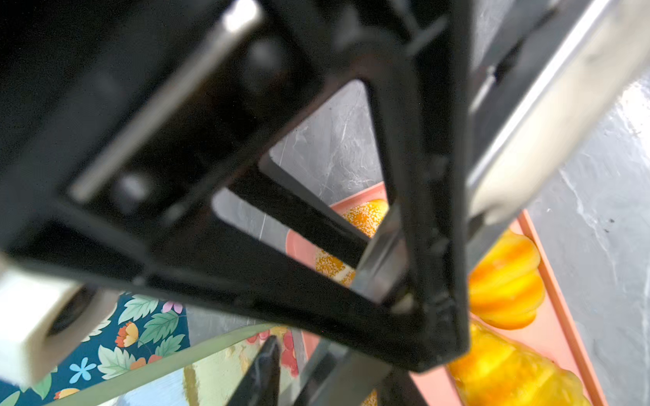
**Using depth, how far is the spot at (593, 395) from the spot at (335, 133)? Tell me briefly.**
Between the spot at (593, 395) and the spot at (335, 133), the distance is 0.32m.

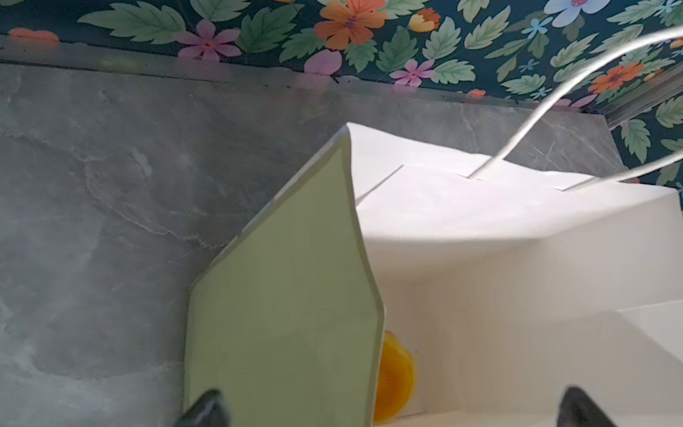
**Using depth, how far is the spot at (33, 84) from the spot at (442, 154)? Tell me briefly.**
Between the spot at (33, 84) and the spot at (442, 154), the distance is 0.34m.

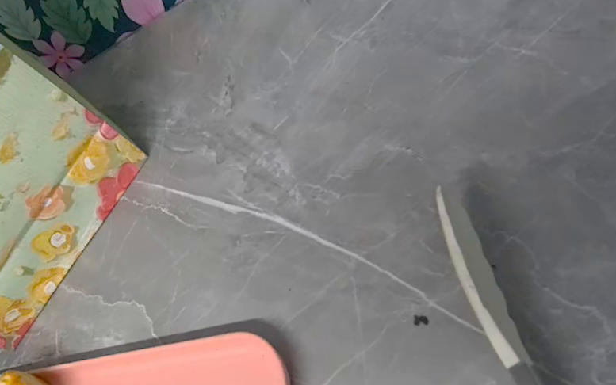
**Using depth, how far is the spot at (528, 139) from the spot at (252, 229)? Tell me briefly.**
Between the spot at (528, 139) and the spot at (252, 229), the distance is 0.17m.

